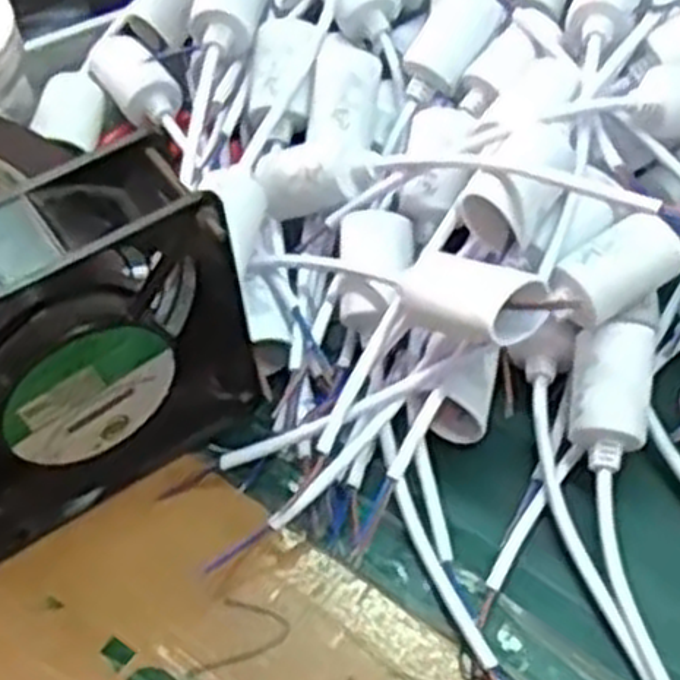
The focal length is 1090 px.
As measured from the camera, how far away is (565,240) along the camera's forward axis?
0.40 m

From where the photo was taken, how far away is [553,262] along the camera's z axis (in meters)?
0.40

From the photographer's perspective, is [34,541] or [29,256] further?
[34,541]

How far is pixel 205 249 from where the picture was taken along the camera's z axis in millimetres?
350

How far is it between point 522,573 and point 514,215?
12.8cm

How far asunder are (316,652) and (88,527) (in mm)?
98

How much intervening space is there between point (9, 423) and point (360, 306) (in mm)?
139

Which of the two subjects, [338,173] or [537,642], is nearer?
[537,642]

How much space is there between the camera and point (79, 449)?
37.8cm

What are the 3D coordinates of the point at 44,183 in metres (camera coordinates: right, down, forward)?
(-0.091, -0.048, 0.342)

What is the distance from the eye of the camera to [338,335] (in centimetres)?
45.1

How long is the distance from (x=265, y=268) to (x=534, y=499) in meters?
0.14

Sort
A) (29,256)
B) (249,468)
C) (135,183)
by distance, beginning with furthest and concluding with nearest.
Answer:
(249,468), (135,183), (29,256)

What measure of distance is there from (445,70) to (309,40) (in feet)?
0.20

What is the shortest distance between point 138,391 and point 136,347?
22 mm

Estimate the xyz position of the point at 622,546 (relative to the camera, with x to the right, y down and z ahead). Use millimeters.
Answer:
(100, 73, 383)

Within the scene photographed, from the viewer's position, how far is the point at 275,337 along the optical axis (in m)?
0.43

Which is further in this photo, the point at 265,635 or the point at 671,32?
the point at 671,32

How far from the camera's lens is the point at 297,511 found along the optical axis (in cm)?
37.9

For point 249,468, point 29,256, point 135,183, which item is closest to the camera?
point 29,256

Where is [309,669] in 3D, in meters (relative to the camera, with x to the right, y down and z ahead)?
(-0.010, 0.111, 0.366)

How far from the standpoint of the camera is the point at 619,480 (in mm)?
396

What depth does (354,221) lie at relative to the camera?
437mm
